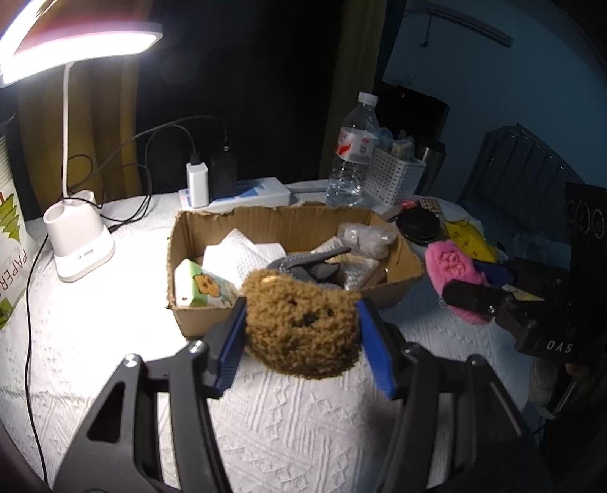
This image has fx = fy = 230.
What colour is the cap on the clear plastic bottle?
White
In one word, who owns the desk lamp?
Unknown
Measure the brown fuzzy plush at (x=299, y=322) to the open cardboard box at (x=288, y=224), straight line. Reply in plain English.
Around 20.3 cm.
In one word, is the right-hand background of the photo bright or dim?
Dim
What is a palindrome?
A palindrome is a word or phrase that reads the same forwards and backwards.
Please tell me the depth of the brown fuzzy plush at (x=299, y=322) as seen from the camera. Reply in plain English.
It's 9.9 cm away.
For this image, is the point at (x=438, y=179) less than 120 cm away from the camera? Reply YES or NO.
NO.
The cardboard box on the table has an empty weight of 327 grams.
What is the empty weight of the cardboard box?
327 grams
